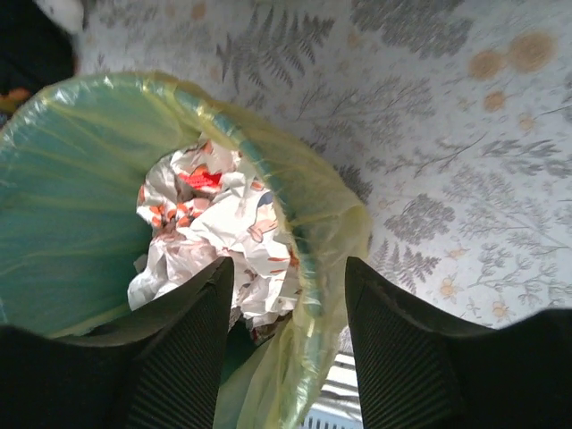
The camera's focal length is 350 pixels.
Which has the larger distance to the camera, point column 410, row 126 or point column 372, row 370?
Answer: Point column 410, row 126
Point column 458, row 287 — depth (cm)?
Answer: 38.9 cm
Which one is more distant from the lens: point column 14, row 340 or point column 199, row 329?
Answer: Point column 199, row 329
